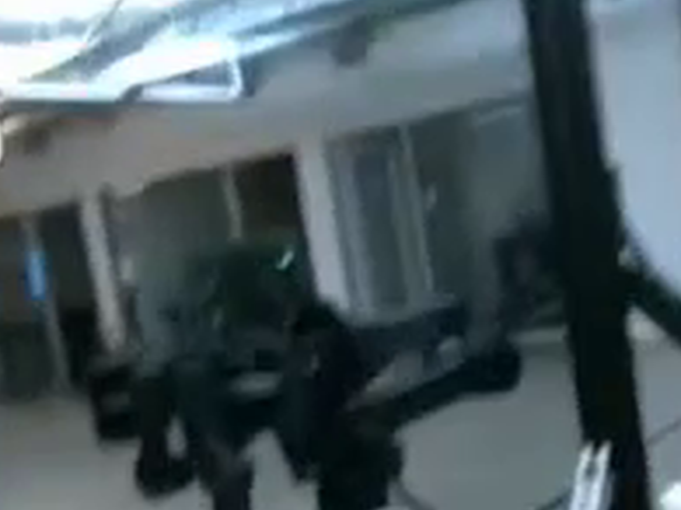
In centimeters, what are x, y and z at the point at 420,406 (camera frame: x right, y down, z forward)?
(7.1, 13.5, 98.1)

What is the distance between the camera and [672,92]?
16.553 ft

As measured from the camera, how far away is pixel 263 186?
196.46 inches

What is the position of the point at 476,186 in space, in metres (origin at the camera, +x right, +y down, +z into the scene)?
(0.607, -0.287, 5.035)

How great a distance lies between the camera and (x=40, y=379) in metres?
4.861

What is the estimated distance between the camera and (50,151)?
491.3cm

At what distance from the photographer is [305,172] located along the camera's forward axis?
197.18 inches

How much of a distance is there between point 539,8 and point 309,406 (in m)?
0.336

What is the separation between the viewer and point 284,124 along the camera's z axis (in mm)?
5006

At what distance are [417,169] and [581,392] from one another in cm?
429.4

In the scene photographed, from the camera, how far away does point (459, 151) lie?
16.520 ft

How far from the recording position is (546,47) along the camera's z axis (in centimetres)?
76.0

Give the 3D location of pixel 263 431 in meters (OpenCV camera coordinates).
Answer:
(-0.056, 0.132, 0.830)

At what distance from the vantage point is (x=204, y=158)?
4.973 metres
